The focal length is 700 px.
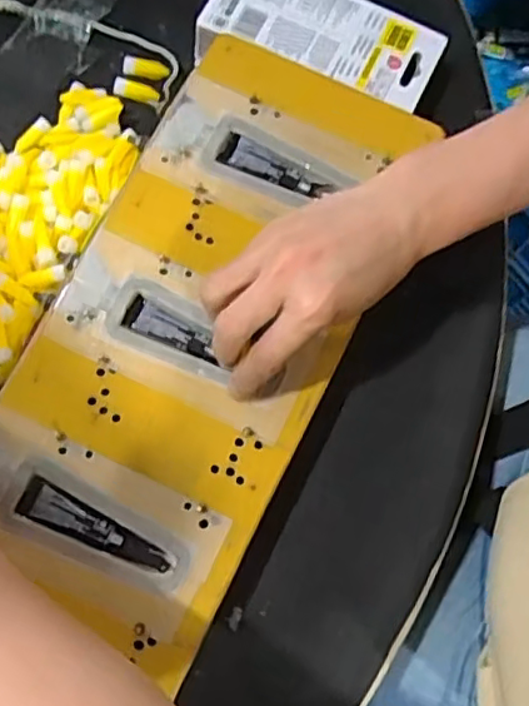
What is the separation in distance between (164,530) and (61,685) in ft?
0.444

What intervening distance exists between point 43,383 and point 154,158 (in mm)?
160

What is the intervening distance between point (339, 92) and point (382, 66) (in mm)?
39

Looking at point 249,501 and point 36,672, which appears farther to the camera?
point 249,501

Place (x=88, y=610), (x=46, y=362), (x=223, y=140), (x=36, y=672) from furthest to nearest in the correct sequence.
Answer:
(x=223, y=140), (x=46, y=362), (x=88, y=610), (x=36, y=672)

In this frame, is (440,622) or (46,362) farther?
(440,622)

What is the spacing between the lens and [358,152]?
0.459 meters

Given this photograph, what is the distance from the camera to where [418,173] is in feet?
1.204

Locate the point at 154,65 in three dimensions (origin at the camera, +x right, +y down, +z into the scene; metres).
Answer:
(-0.079, -0.204, 0.507)

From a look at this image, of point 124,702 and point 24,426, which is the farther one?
point 24,426

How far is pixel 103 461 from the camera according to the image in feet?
1.307

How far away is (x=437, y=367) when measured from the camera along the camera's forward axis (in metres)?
0.479

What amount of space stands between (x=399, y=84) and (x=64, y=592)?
1.273 ft

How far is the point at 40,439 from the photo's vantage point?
1.304ft

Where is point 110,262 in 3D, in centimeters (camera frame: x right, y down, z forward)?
(-9.4, -5.5, 42.7)

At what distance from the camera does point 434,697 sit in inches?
18.65

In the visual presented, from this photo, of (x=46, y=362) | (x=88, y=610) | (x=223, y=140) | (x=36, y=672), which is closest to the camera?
(x=36, y=672)

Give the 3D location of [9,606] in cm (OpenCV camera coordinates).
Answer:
(-10.4, 10.3, 27.6)

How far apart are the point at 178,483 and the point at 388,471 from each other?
0.139 metres

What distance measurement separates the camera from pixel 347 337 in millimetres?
416

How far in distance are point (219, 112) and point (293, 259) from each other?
0.167 m

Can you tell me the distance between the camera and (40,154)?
1.516ft

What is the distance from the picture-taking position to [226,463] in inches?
15.83
